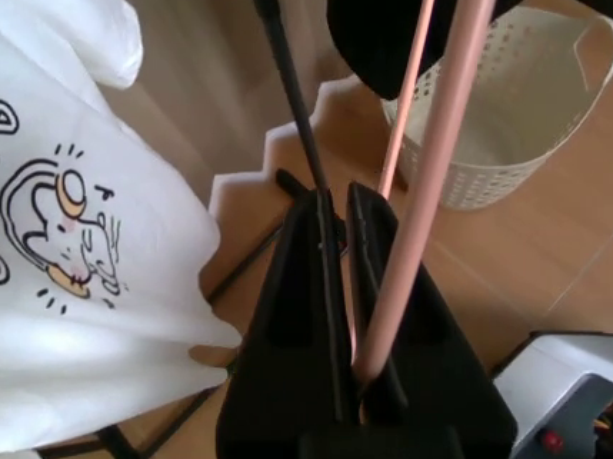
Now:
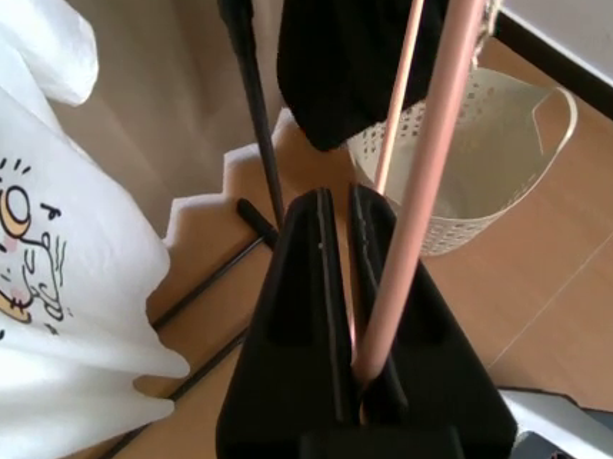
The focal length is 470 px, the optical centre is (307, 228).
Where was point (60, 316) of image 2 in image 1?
[117, 291]
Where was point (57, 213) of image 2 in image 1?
[111, 194]
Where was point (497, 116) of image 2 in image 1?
[536, 55]
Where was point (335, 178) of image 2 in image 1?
[374, 141]
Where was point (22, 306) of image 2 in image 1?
[81, 283]
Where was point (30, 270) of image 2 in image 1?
[88, 249]
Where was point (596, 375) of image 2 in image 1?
out of view
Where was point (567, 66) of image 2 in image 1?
out of view
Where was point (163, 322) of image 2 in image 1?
[216, 295]
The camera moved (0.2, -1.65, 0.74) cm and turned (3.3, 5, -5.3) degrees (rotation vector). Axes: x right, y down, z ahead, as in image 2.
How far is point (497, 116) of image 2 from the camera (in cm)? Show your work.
Same point in image 1: (536, 55)
Lens distortion: small
Without the rotation = (536, 55) rotated by (-3.3, -5, 5.3) degrees = (496, 110)
Disparity in y = 110 - 116 = -6 px, too small to triangulate
Estimated depth: about 105.7 cm
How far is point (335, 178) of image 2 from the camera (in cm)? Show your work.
Same point in image 1: (374, 141)
Lens distortion: small
Without the rotation = (374, 141) rotated by (-3.3, -5, 5.3) degrees = (339, 174)
Disparity in x = 339 - 335 = 4 px, too small to triangulate
Estimated depth: about 127.1 cm
